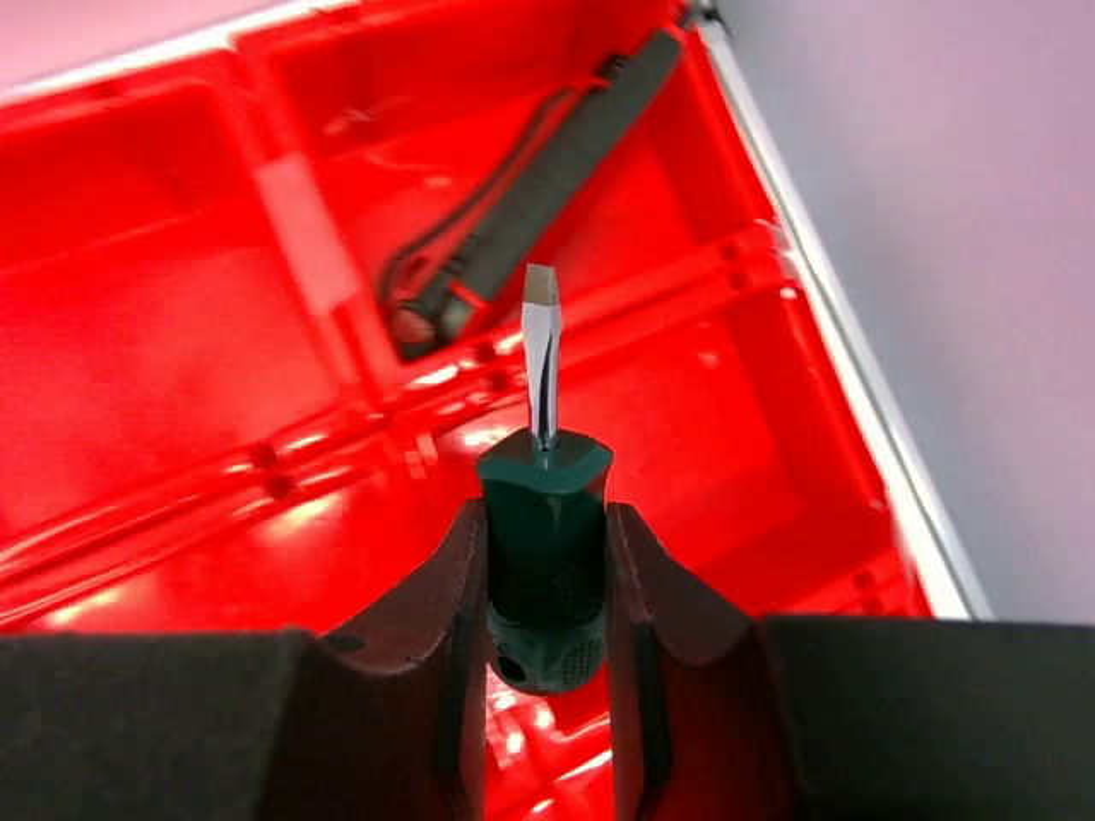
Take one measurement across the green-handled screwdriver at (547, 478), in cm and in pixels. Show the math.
True size ≈ 2.3 cm
Opposite edges: (479, 476), (604, 481)
Size in pixels = √((604 − 479)² + (481 − 476)²) = 125 px
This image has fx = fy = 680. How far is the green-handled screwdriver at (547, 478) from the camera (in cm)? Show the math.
Distance from the camera = focal length × true size ÷ size in pixels = 680 × 2.3 ÷ 125 = 12.5 cm
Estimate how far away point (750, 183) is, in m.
0.261
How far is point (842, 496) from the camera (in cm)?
27.9
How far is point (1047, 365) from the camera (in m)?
0.278
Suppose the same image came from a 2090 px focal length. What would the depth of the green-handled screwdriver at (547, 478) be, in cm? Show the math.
Distance from the camera = focal length × true size ÷ size in pixels = 2090 × 2.3 ÷ 125 = 38.5 cm
